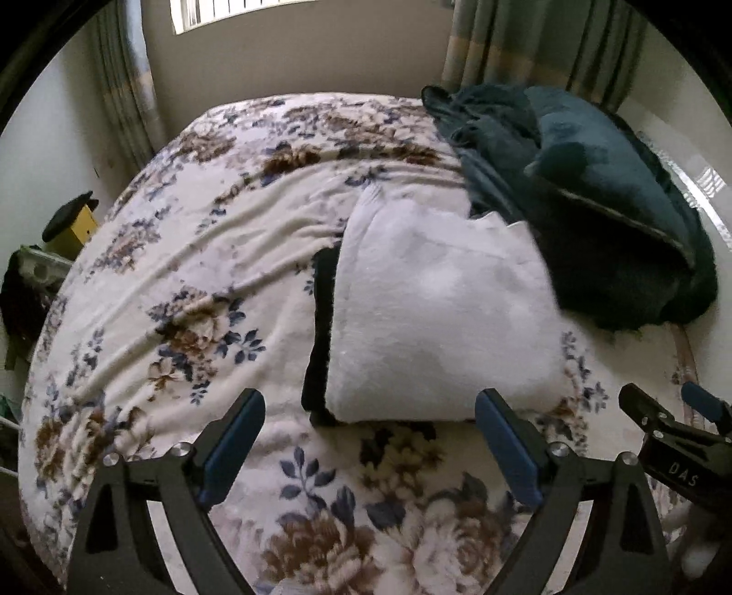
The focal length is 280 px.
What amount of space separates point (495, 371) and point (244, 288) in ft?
1.17

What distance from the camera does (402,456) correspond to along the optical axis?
0.986ft

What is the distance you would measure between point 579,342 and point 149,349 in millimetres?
713

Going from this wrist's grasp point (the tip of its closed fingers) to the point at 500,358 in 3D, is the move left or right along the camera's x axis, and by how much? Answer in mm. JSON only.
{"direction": "right", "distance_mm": 124}

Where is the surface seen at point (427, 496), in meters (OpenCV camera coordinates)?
(0.071, 0.220, 0.274)

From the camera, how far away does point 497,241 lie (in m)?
0.31

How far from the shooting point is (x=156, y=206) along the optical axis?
1.649 ft

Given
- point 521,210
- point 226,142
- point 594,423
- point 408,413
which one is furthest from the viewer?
point 226,142

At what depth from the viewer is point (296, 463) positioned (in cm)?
28.5

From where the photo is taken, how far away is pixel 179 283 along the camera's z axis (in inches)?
15.58

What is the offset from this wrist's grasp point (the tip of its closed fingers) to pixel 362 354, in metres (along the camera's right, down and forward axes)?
(-0.003, -0.001, 0.084)

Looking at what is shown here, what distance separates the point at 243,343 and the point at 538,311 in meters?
0.37

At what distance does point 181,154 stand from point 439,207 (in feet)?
2.56

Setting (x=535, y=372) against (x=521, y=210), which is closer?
(x=535, y=372)

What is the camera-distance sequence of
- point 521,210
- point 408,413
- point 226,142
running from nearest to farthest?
point 408,413
point 521,210
point 226,142

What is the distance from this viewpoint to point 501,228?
32.7 cm

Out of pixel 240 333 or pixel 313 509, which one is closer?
pixel 313 509

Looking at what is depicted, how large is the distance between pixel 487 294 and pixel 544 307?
7.8cm

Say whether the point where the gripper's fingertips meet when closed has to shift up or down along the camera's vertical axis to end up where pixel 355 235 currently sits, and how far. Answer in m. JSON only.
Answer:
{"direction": "up", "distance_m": 0.105}

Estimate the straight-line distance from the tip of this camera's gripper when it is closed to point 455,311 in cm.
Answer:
14.1

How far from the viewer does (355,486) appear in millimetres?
277

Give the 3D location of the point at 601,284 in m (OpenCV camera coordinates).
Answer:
(0.411, -0.044, 0.365)

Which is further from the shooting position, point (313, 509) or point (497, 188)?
point (497, 188)

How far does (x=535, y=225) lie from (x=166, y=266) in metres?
0.69

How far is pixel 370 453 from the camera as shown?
29.9 cm

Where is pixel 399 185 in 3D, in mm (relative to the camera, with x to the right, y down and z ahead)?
(68, -261, 547)

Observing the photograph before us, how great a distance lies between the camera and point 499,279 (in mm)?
271
